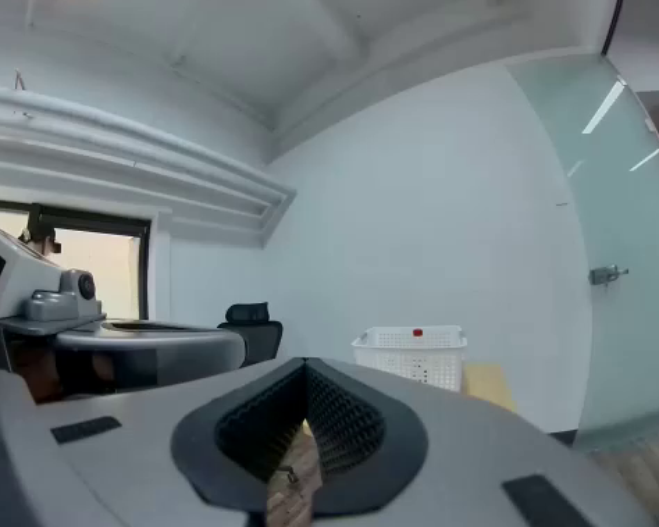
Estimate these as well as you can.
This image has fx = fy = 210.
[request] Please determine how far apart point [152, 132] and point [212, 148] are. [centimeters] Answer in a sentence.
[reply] A string stretched from point [152, 132] to point [212, 148] would measure 95.5cm.
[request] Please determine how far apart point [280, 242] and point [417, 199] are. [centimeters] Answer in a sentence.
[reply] A string stretched from point [280, 242] to point [417, 199] would measure 137.5cm.
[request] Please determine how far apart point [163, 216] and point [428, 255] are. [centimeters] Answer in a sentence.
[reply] A string stretched from point [163, 216] to point [428, 255] would measure 210.1cm.
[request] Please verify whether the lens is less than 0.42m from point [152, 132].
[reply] no
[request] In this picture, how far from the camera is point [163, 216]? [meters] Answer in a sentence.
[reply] The distance from the camera to point [163, 216] is 1.442m.
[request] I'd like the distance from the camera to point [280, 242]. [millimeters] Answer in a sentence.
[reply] Measured from the camera, point [280, 242] is 2149mm away.
